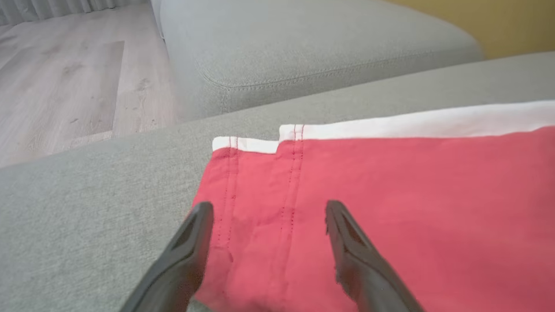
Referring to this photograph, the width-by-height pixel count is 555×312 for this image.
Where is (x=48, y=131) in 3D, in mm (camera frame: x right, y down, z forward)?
(-835, -92, 1000)

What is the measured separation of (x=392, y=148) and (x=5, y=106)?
5.373 ft

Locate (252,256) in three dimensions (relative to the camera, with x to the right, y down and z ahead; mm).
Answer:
(-11, 47, 127)

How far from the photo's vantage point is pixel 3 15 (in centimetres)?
259.6

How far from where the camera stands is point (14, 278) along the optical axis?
12.7 centimetres

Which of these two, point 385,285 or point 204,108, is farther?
point 204,108

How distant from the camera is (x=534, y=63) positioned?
0.350 m

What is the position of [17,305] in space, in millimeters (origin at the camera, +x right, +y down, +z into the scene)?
(-121, 69, 116)

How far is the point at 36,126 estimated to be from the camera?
1.037 meters

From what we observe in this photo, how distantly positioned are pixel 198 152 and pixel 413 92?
20.9 cm

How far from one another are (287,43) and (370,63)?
0.458 feet

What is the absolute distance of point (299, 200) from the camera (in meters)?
0.157

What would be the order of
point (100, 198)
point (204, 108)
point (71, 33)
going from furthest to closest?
point (71, 33) > point (204, 108) > point (100, 198)

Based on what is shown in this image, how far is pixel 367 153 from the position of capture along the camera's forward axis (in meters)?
0.182

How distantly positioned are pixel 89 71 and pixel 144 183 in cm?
160.6

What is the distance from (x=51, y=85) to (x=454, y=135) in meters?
1.697

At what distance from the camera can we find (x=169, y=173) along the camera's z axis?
0.192 metres

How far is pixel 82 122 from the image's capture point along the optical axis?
1.045m

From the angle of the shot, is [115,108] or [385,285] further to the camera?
[115,108]

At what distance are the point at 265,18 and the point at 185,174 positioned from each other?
0.500 metres

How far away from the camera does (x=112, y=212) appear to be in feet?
0.531

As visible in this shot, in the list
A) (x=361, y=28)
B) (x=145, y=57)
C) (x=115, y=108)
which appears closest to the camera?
(x=361, y=28)

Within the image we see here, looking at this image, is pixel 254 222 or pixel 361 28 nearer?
pixel 254 222
